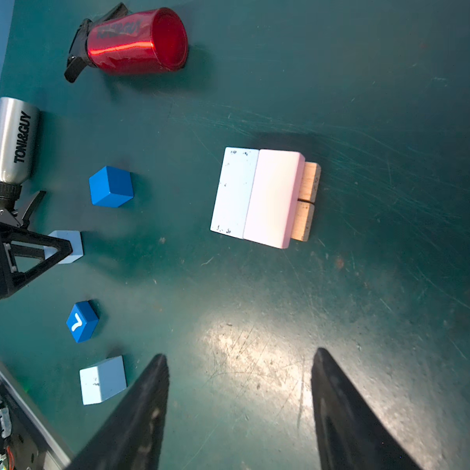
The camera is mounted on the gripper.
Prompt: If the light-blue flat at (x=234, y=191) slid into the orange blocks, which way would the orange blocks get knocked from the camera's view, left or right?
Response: Right

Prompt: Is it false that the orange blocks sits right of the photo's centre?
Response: No

